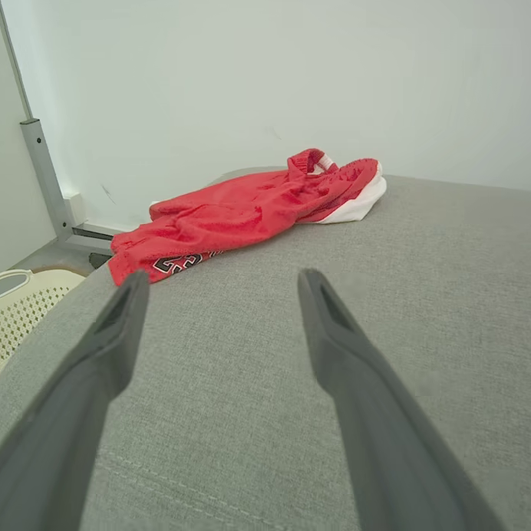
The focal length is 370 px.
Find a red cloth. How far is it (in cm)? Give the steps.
Position in the image: (230, 215)
Edges: (111, 259), (375, 160)
Apparent size = sqrt((375 - 111)^2 + (259 - 160)^2) = 282 px
Real size: about 29.9 cm
Distance = focal length * real size / apparent size = 370 * 29.9 / 282 = 39.2 cm
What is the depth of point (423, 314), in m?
0.269
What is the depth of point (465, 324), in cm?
25.8
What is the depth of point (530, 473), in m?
0.185
